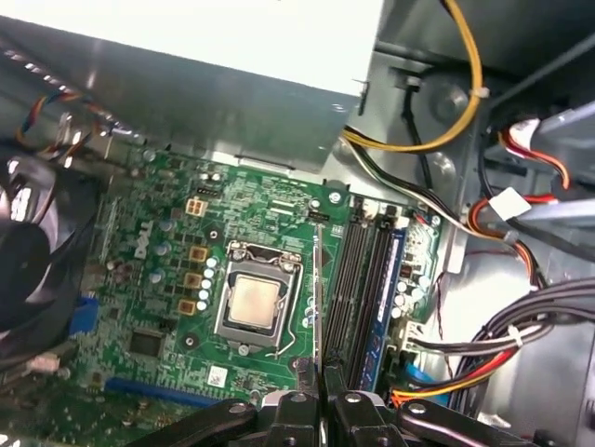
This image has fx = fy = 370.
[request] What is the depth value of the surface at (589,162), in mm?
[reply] That's 231 mm.
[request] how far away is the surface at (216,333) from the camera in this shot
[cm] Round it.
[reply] 25 cm.
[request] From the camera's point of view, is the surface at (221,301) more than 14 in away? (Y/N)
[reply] N
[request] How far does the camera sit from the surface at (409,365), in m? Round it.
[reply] Roughly 0.23 m from the viewpoint.
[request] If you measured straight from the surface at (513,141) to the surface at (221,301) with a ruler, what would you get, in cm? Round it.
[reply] The distance is about 21 cm.
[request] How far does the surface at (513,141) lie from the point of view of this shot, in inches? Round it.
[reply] It's about 8 in away.
